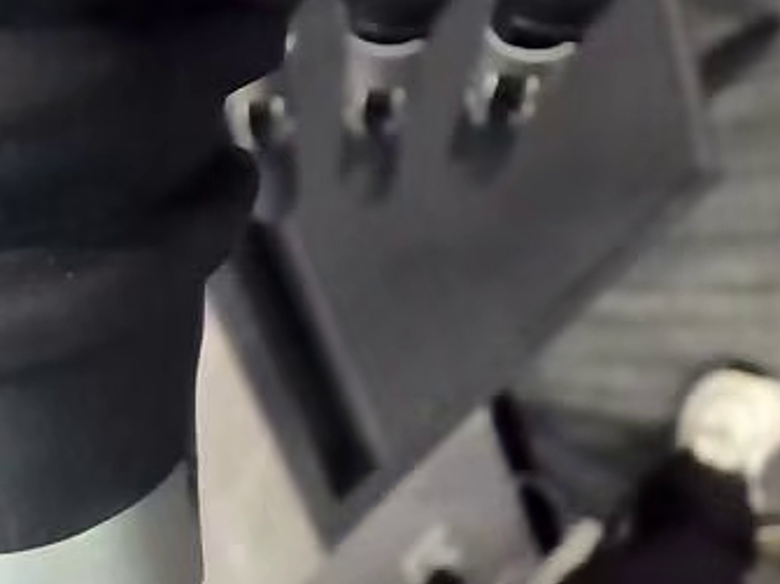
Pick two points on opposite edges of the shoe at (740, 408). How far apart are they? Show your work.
Real size ≈ 10.9 cm
Edges: (712, 466), (757, 374)
Size in pixels = sqrt((757 - 712)^2 + (466 - 374)^2) = 102 px
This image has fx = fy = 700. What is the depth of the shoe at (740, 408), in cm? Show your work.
Depth = focal length * real size / size in pixels = 700 * 10.9 / 102 = 74.8 cm
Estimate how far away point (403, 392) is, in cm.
31.3
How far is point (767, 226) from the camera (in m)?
0.674
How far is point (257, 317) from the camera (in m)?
0.267
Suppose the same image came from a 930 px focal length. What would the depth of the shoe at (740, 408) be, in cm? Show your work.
Depth = focal length * real size / size in pixels = 930 * 10.9 / 102 = 99.4 cm
